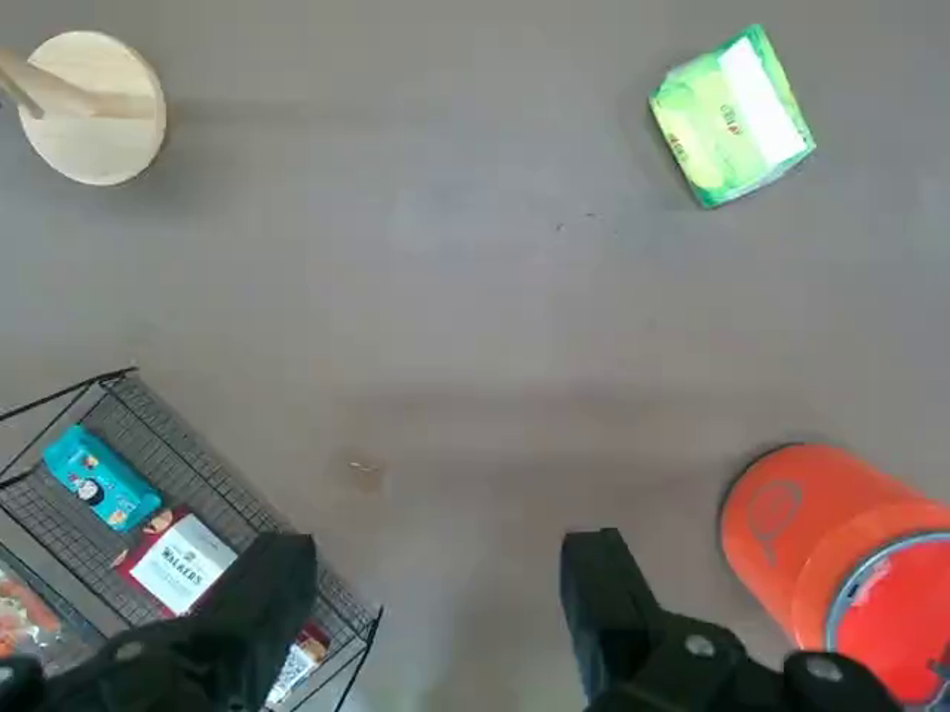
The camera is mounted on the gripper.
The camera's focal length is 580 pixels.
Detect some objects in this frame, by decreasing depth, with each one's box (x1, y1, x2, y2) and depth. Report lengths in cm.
1. black wire rack: [0, 369, 383, 711]; 64.4 cm
2. red and white box: [113, 507, 238, 616]; 60.9 cm
3. blue snack package: [43, 424, 162, 533]; 60.4 cm
4. wooden paper towel holder: [0, 31, 166, 185]; 58.7 cm
5. green tissue pack: [650, 25, 816, 208]; 52.4 cm
6. orange cylindrical container: [720, 444, 950, 703]; 44.7 cm

